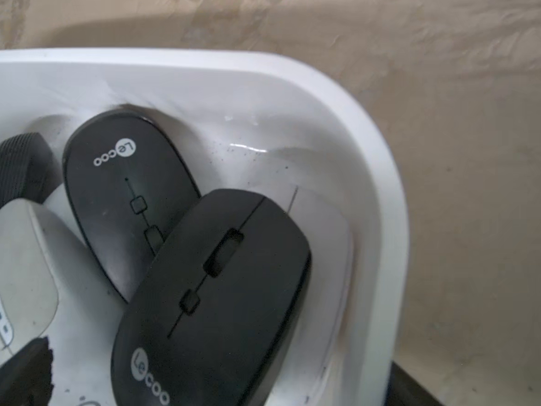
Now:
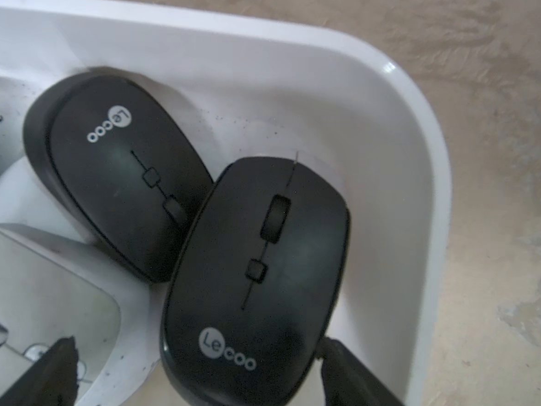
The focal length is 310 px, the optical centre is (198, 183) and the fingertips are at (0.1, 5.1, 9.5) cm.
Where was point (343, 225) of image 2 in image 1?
[299, 268]
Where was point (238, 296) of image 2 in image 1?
[167, 324]
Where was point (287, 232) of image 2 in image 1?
[230, 267]
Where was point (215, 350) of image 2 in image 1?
[140, 373]
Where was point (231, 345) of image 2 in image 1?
[152, 371]
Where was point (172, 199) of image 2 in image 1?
[154, 229]
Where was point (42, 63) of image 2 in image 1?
[89, 103]
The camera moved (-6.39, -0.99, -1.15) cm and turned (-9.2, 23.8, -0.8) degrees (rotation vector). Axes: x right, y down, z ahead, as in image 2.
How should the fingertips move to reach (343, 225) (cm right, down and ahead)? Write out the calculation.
Same point in image 1: (299, 268)
Lens distortion: small
Corrected for the turn = (299, 268) rotated by (9.2, -23.8, 0.8) degrees = (165, 214)
Disparity in x = 165 − 343 = -178 px
Pixels from centre = 165 − 198 = -33 px
Depth = (focal length × move right − pixels from centre × move ahead) / disparity = (310 × (-6.39) − (-33) × (-1.15)) / (-178) = (-1980.9 − 37.95) / (-178) = -2018.85 / (-178) = 11.3 cm
Right of the camera = (x − centre x) × depth / focal length = (343 − 198) × 11.3 / 310 = 5.3 cm
Down from the camera = (y − centre y) × depth / focal length = (225 − 183) × 11.3 / 310 = 1.5 cm
Offset = (right, down, depth) − fingertips = (5.3, 1.5, 11.3) − (0.1, 5.1, 9.5) = (5.2, -3.6, 1.8) cm
Would the fingertips close on that exact spot? no
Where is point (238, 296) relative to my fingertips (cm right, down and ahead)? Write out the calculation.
Same point in image 1: (167, 324)
Lens distortion: small
Corrected for the turn = (167, 324) rotated by (9.2, -23.8, 0.8) degrees = (27, 280)
Disparity in x = 27 − 238 = -211 px
Pixels from centre = 27 − 198 = -171 px
Depth = (focal length × move right − pixels from centre × move ahead) / disparity = (310 × (-6.39) − (-171) × (-1.15)) / (-211) = (-1980.9 − 196.65) / (-211) = -2177.55 / (-211) = 10.3 cm
Right of the camera ≈ 1.3 cm
Down from the camera ≈ 3.5 cm
Offset = (right, down, depth) − fingertips = (1.3, 3.5, 10.3) − (0.1, 5.1, 9.5) = (1.2, -1.6, 0.8) cm
Would the fingertips close on that exact spot? maybe
